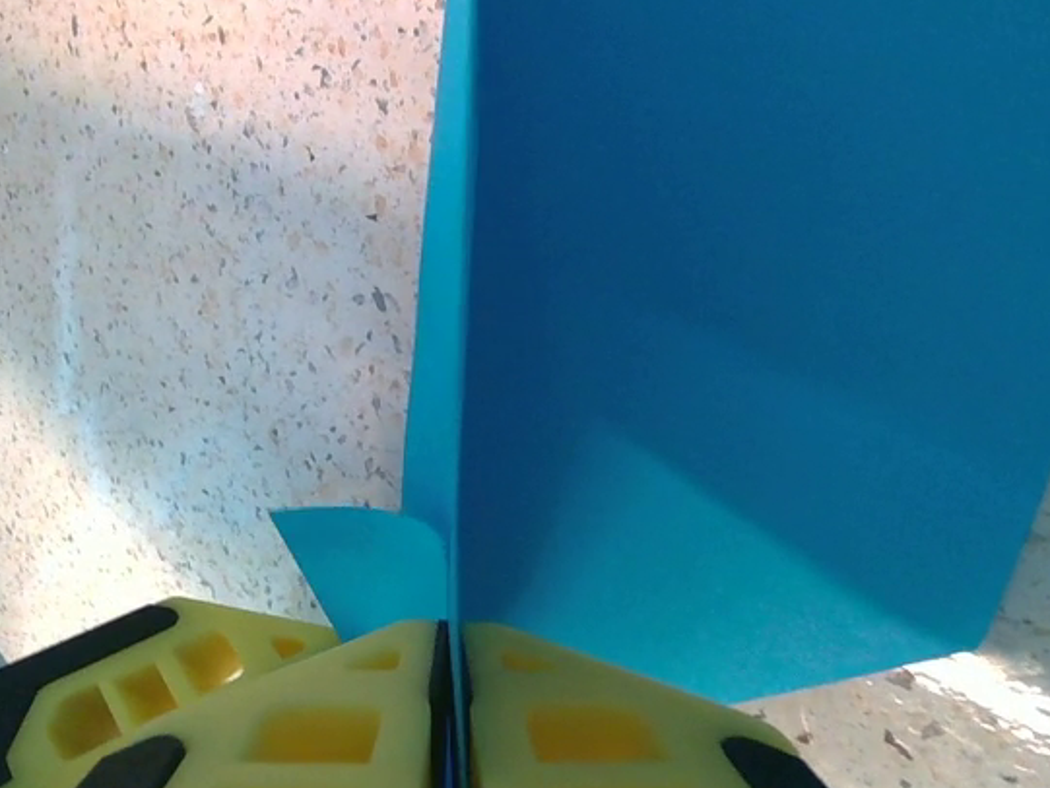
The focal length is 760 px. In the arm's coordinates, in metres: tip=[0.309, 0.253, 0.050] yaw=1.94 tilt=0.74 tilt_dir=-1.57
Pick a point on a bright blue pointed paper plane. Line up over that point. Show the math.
Bright blue pointed paper plane: at (730, 453)
Going straight down, the gripper lands at: (600, 553)
Offset right in the image: about 0.018 m
Offset up in the image: about 0.020 m
Image right, in the arm's axes = (cos(yaw), sin(yaw)) = (cos(1.94), sin(1.94)) = (-0.361, 0.933)
Image up, in the arm's axes = (-sin(yaw), cos(yaw)) = (-0.933, -0.361)
Move = offset right * image right + offset up * image up = 0.018 * (-0.361, 0.933) + 0.020 * (-0.933, -0.361) = (-0.025, 0.010) m
Target = tip + move = (0.309, 0.253) + (-0.025, 0.010) = (0.284, 0.263) m
Distance to move = sqrt((-0.025)^2 + 0.010^2) = 0.027 m
Lined up before the move (within 0.02 m)? 0.027 >= 0.02, so no
